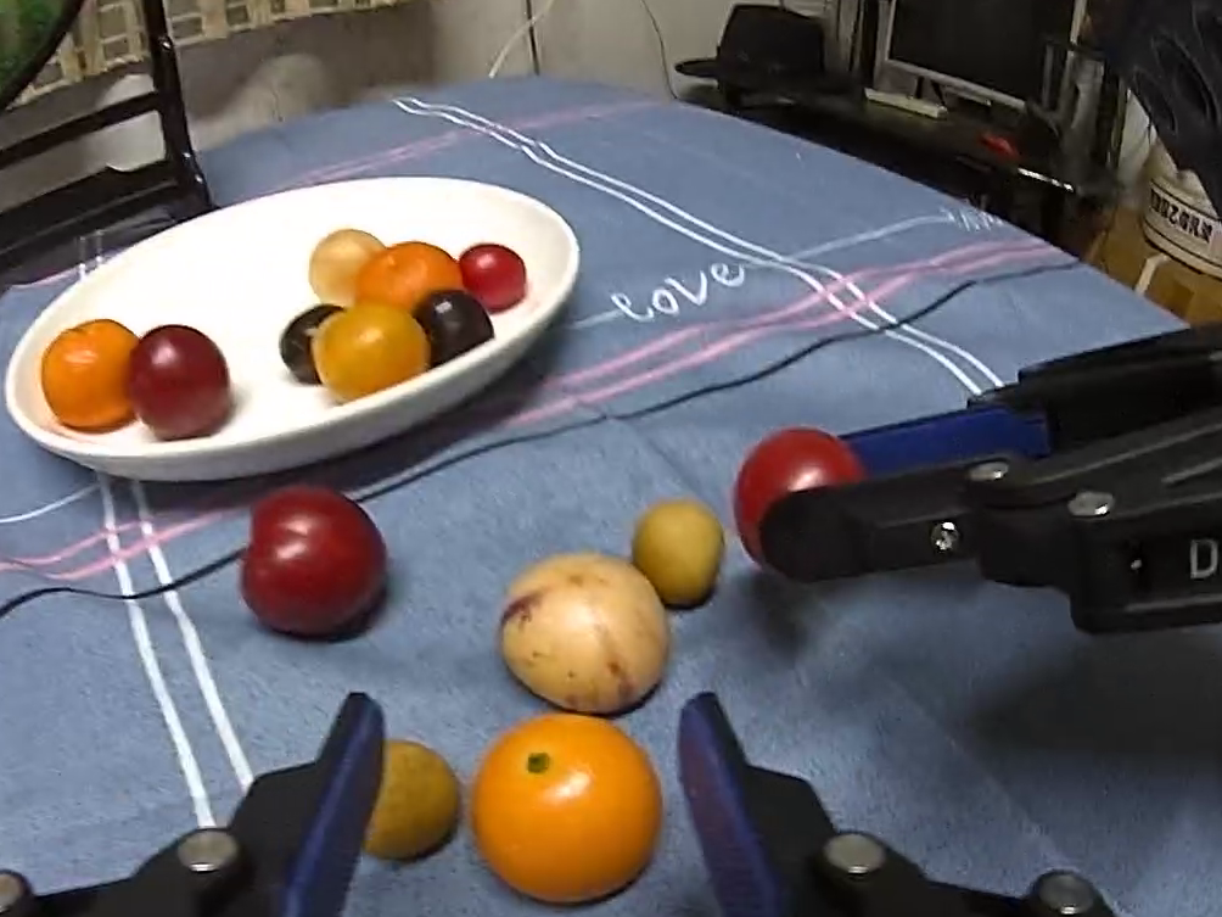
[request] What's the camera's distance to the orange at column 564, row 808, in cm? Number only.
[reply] 12.4
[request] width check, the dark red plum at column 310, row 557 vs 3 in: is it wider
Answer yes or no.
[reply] no
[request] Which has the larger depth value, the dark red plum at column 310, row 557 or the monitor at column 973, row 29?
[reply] monitor
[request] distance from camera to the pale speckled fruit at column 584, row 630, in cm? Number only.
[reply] 16.3
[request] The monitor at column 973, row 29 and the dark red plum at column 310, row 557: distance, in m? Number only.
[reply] 1.580
